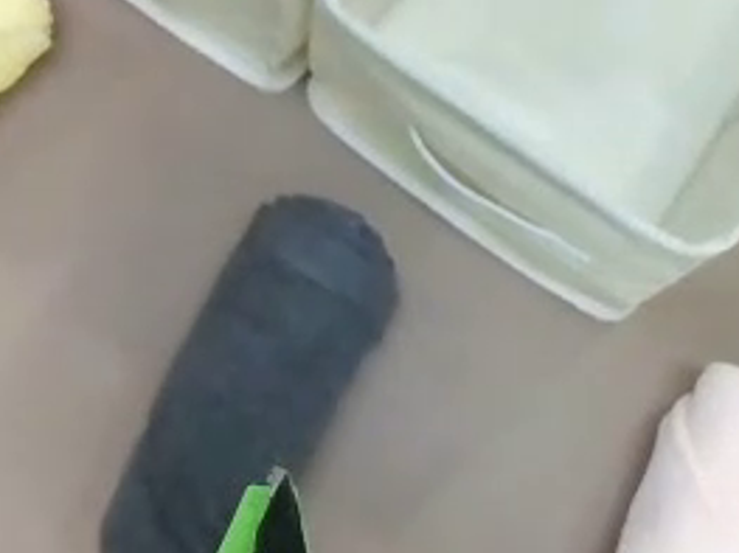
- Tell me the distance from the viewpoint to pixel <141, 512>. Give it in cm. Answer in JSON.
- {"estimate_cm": 44.9}
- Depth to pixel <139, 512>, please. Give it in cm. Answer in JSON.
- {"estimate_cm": 44.9}
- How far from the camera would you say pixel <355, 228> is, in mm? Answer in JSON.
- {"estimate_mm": 475}
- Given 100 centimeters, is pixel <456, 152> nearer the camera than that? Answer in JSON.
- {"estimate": true}
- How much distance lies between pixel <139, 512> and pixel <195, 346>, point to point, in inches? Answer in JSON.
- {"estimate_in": 3.2}
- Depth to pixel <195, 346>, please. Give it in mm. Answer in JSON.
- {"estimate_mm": 470}
